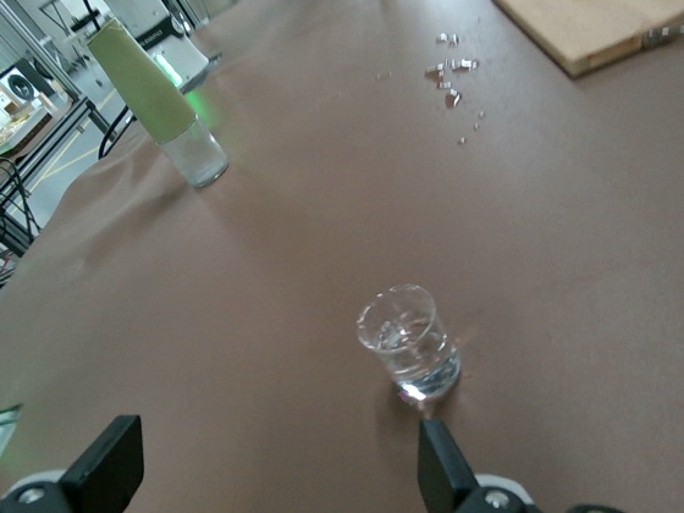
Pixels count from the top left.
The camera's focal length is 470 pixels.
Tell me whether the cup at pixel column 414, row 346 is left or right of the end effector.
With the gripper as reference, the cup at pixel column 414, row 346 sits to the right.

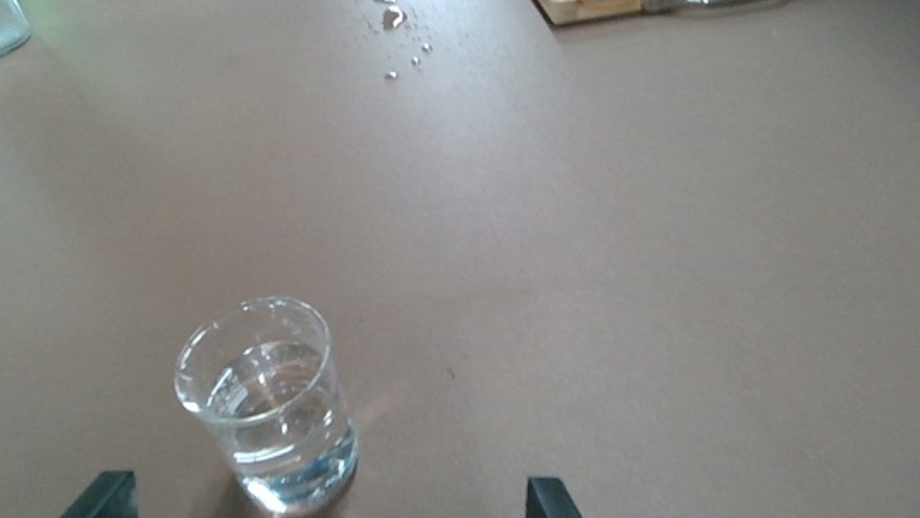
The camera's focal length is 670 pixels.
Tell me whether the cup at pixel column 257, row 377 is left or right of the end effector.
With the gripper as reference, the cup at pixel column 257, row 377 sits to the left.

